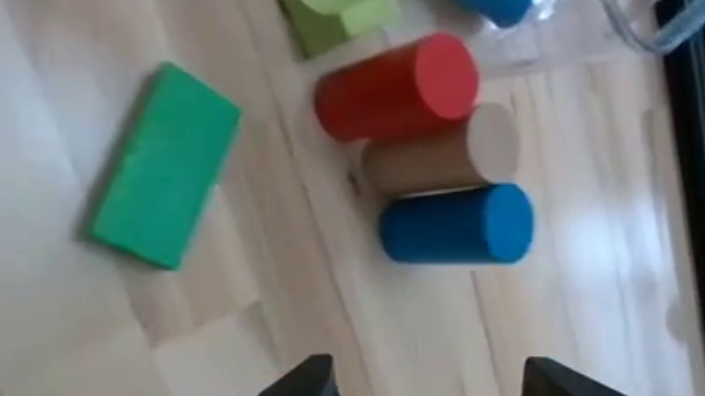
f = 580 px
Q: A hand reaching in from which edge of the photo is less likely to knock the blue cylinder seen at 467,226, right or left?
A: left
Q: Seen from behind a backlit sign showing this photo, does the block seen at 183,131 appear to the left or right of the blue cylinder seen at 467,226?
A: right
